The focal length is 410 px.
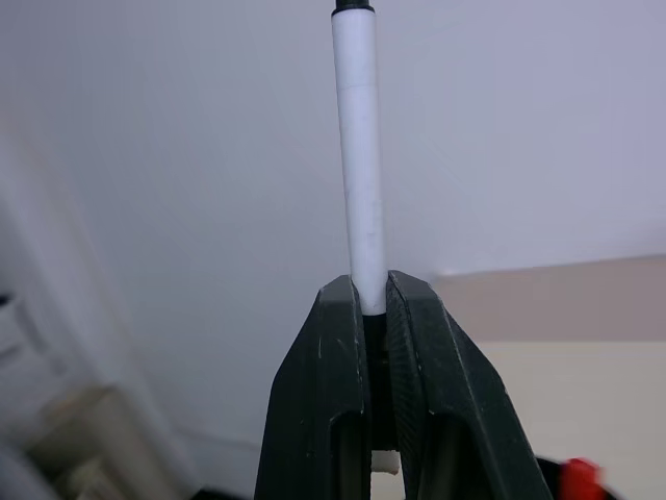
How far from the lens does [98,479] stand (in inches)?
36.64

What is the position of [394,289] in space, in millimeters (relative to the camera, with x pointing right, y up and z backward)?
(12, -8, -85)

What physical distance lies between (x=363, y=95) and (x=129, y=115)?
2.830 ft

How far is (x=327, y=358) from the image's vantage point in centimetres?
6.5

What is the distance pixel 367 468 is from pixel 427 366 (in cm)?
1.8

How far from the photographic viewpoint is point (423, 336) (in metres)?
0.07

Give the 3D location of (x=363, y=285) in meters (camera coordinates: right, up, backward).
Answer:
(0.006, -0.008, -0.088)

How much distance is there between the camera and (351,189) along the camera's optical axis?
0.09 metres

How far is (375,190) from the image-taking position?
9.0cm

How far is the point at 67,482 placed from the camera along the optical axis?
88.0 cm

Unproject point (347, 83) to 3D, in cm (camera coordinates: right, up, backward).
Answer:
(0.3, 3.5, -8.7)

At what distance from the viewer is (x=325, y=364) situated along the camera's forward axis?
0.06 metres

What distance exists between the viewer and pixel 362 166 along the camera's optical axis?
0.292 feet

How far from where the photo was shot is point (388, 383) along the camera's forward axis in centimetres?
8.1

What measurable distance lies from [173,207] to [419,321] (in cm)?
85.3

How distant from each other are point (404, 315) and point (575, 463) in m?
0.11
